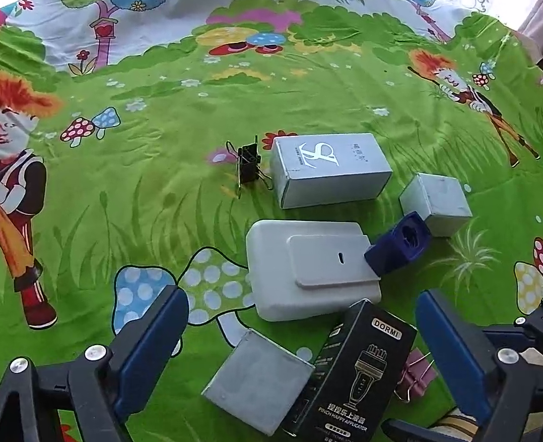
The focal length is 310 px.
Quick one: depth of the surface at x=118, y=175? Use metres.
around 0.228 m
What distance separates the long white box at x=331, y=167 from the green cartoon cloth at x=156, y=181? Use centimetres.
around 13.3 cm
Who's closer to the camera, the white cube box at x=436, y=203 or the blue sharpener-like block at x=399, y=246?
the blue sharpener-like block
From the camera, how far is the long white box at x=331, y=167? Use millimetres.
around 212 mm
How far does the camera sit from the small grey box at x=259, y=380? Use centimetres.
around 13.8 cm
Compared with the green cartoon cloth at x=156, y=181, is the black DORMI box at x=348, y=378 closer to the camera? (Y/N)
Y
